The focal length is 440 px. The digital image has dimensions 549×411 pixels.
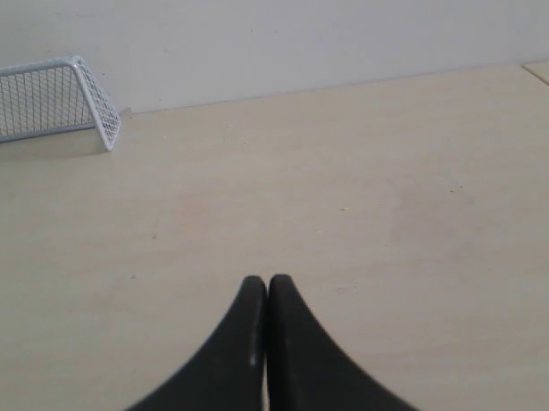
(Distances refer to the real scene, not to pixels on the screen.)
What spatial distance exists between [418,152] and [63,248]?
15.03 inches

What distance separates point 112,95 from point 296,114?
0.280m

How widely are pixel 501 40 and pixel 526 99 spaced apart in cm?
11.6

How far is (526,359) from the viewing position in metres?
0.286

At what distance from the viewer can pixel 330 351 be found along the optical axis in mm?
81

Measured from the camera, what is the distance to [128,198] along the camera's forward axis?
1.599 feet

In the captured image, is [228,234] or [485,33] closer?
[228,234]

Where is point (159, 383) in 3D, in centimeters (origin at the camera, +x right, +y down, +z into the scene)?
(-7.8, 12.1, 30.5)

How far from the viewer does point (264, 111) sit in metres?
0.623

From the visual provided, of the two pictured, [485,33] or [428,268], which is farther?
[485,33]

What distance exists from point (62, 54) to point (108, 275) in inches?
14.85

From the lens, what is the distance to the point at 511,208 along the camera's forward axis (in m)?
0.397

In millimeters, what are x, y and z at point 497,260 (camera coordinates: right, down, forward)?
(175, 43, 352)

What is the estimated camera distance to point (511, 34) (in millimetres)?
609

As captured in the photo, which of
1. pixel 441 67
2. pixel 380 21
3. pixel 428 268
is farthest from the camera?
pixel 441 67

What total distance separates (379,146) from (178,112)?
0.313 meters

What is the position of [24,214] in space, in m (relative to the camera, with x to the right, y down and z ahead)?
(-0.275, 0.010, 0.487)

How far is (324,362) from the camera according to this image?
77 mm

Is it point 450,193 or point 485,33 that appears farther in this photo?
point 485,33

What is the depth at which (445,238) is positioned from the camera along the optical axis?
377mm

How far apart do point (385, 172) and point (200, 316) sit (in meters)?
0.243

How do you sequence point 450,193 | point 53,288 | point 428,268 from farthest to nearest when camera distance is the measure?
point 450,193
point 53,288
point 428,268

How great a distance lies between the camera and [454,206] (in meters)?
0.408
